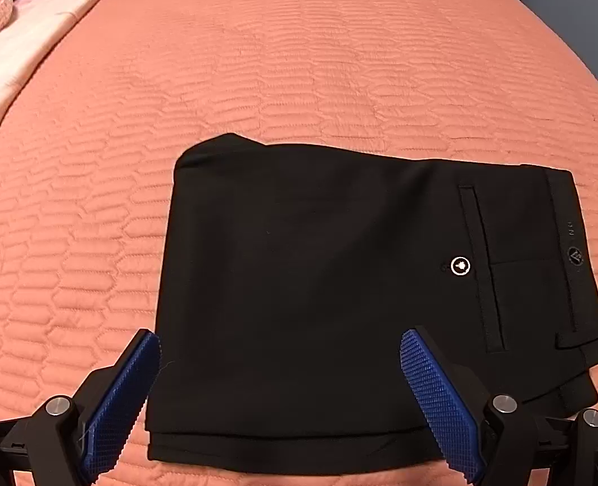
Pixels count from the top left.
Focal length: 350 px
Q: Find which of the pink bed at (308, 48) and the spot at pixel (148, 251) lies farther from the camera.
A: pink bed at (308, 48)
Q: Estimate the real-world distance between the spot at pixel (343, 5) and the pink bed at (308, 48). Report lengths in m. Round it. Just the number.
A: 0.17
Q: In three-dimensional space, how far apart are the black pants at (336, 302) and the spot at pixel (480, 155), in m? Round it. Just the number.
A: 0.21
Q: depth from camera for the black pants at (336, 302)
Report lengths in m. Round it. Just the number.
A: 0.21
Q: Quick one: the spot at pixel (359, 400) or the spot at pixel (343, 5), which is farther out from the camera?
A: spot at pixel (343, 5)
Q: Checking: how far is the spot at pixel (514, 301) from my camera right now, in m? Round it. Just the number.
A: 0.20
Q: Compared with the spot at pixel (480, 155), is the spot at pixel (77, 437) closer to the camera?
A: Yes.
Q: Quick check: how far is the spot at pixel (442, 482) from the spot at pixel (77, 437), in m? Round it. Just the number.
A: 0.21
